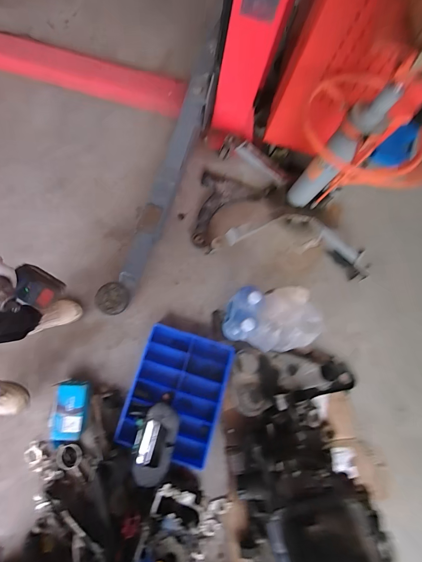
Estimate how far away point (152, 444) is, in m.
0.921
